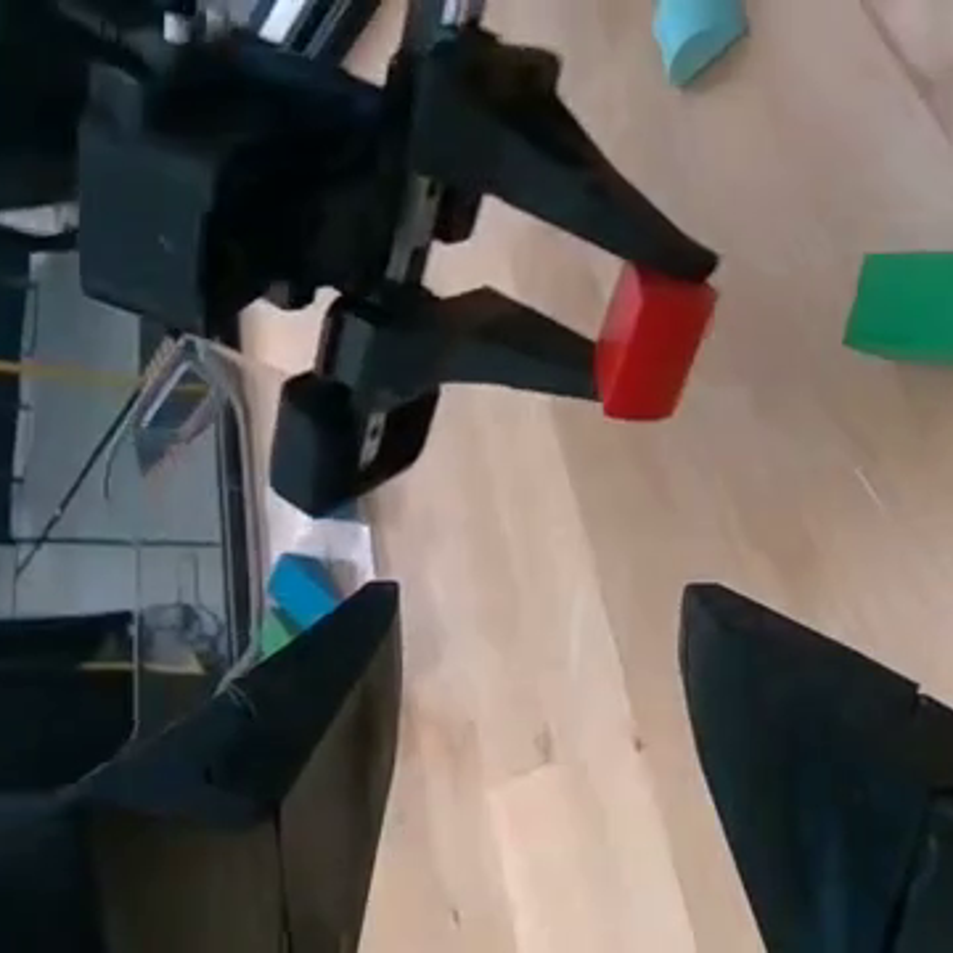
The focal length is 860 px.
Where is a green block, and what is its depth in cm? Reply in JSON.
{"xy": [922, 313], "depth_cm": 24.6}
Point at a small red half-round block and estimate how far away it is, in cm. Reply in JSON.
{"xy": [663, 308], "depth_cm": 19.4}
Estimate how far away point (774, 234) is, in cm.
31.8
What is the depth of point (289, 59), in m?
0.23
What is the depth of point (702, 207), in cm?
34.7
